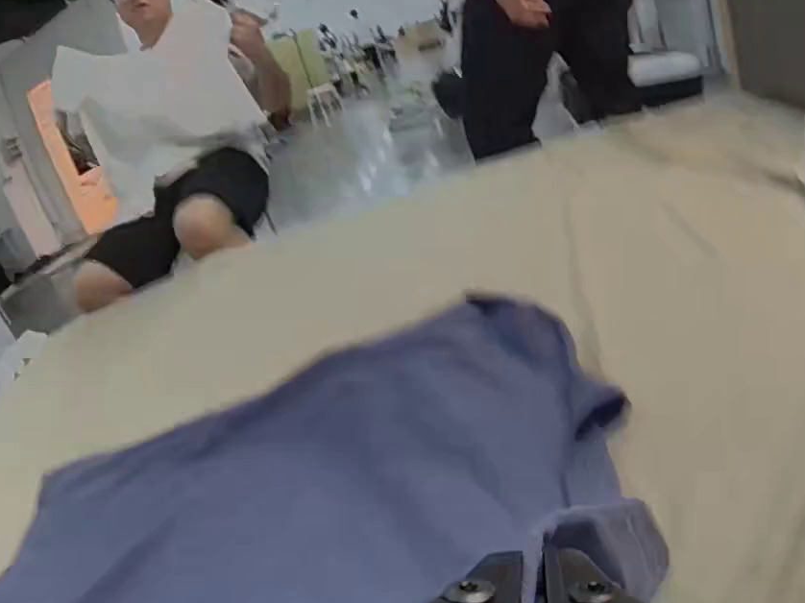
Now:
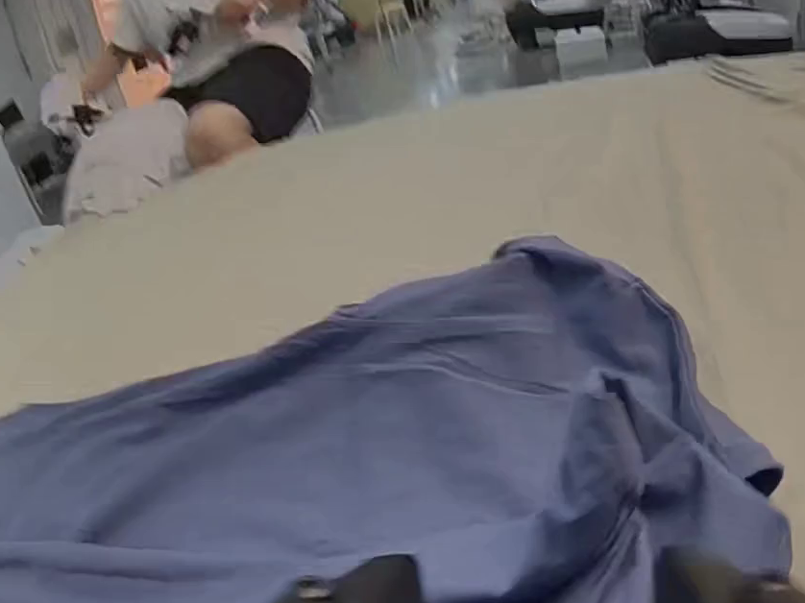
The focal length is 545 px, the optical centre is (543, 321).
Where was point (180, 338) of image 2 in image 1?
[204, 416]
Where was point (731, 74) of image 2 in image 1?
[629, 138]
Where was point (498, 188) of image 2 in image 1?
[441, 267]
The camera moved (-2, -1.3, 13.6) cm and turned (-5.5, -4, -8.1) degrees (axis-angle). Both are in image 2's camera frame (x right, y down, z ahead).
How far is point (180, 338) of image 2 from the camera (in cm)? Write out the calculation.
Match in image 1: (204, 416)
Lens distortion: too large to triangulate
Depth by eye ~ 41.4 cm
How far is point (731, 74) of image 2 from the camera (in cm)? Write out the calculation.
Match in image 1: (629, 138)
Lens distortion: too large to triangulate
Depth by eye ~ 75.8 cm
